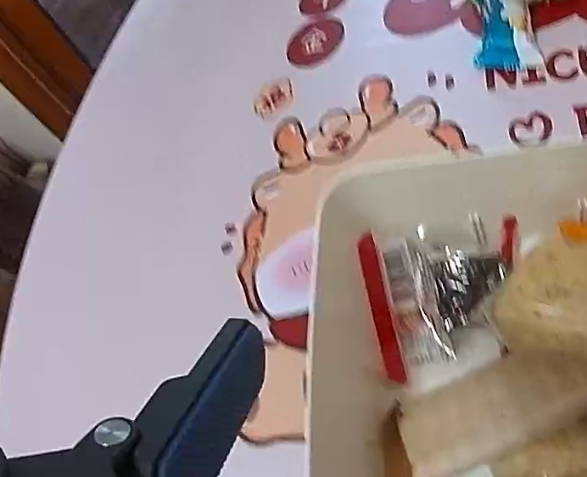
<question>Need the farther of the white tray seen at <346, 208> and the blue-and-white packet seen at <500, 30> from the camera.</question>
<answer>The blue-and-white packet, by depth.</answer>
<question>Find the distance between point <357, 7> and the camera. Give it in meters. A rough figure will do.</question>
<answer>It's roughly 0.44 m from the lens.</answer>
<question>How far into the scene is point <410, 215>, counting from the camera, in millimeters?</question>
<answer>About 267 mm from the camera.</answer>
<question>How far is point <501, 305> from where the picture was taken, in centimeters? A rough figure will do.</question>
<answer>22 cm or so.</answer>
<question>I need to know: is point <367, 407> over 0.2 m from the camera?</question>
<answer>Yes.</answer>
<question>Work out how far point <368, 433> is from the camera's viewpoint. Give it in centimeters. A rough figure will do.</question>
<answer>It's roughly 24 cm from the lens.</answer>
